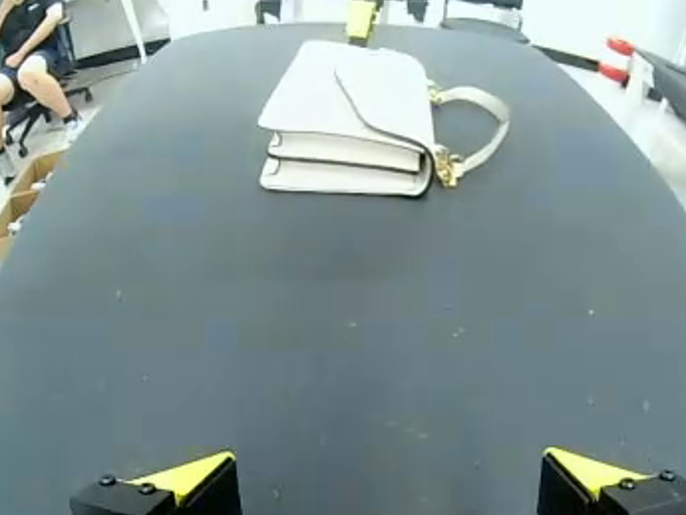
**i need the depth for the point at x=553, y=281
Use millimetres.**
273

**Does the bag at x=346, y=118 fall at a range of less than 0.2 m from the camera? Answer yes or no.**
no

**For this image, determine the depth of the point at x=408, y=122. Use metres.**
0.319

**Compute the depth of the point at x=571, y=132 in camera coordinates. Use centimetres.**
44.3

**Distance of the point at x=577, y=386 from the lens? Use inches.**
8.5

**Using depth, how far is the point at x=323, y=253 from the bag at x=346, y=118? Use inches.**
4.2

